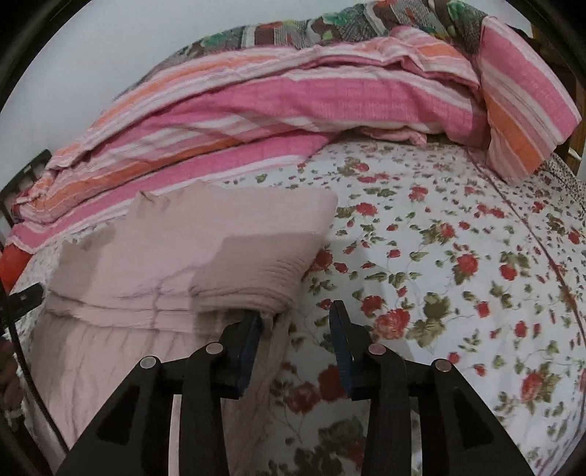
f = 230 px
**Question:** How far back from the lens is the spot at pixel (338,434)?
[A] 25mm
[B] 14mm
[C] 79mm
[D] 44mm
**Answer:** [C] 79mm

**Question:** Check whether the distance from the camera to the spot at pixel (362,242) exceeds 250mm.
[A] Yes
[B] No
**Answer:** [B] No

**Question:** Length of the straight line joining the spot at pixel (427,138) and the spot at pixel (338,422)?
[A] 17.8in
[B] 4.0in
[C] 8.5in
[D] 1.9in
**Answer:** [A] 17.8in

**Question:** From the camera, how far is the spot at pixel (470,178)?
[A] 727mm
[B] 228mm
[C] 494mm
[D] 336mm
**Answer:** [B] 228mm

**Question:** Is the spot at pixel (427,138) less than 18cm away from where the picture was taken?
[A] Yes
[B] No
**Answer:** [B] No

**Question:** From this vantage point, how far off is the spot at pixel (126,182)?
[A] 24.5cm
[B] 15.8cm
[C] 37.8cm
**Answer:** [C] 37.8cm

